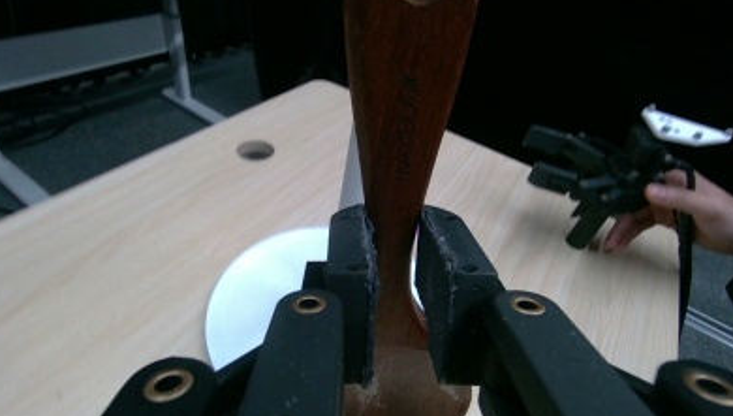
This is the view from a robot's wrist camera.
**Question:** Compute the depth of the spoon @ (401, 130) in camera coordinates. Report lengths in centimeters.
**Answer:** 8.7

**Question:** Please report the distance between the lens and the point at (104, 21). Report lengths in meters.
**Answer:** 1.579

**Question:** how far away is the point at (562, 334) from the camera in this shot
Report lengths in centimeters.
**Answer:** 6.5

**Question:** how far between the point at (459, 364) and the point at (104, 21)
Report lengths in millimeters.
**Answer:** 1982

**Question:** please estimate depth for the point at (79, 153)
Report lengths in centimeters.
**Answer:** 157.0

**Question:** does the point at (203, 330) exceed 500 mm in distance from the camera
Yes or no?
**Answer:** No

